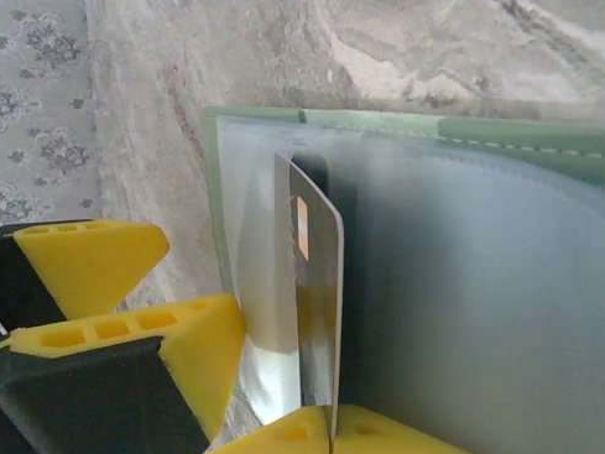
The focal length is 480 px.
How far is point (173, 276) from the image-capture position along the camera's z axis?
10.70 inches

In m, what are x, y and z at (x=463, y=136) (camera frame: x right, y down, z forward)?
(0.025, -0.014, 0.075)

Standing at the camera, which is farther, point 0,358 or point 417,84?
point 0,358

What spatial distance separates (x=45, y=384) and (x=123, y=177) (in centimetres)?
30.4

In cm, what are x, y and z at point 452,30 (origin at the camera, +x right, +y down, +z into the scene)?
(2.4, -3.1, 7.6)

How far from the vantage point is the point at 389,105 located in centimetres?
9.2

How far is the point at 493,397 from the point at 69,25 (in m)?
0.586

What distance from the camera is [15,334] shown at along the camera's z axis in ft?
0.404

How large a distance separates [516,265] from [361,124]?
0.157 ft

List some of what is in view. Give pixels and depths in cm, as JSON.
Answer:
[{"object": "card holder", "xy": [572, 136], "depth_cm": 6.0}]

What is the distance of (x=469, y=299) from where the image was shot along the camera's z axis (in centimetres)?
7.1

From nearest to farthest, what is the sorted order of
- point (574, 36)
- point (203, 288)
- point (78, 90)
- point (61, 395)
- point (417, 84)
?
1. point (574, 36)
2. point (417, 84)
3. point (61, 395)
4. point (203, 288)
5. point (78, 90)

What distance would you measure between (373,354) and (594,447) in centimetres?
4.6

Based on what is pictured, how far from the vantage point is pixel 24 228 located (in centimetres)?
22.0

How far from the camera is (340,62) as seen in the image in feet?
0.344

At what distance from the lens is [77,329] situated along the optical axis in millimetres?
128

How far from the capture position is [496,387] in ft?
0.223
